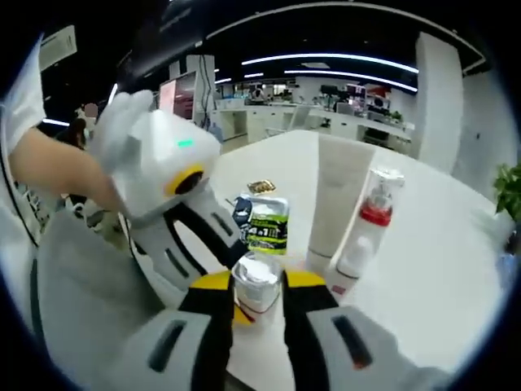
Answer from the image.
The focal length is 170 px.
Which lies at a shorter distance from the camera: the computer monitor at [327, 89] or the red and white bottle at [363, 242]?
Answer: the red and white bottle
